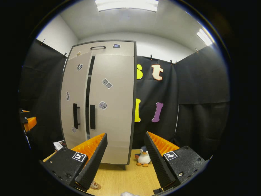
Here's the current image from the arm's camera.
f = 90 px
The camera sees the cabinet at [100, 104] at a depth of 417 millimeters.
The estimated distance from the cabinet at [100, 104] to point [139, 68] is 791 millimeters.
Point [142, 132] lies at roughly 949 millimeters from the camera.
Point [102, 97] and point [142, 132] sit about 769 millimeters from each other.
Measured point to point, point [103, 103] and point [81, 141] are 305 millimeters apart.
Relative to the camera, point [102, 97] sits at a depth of 421 millimeters.
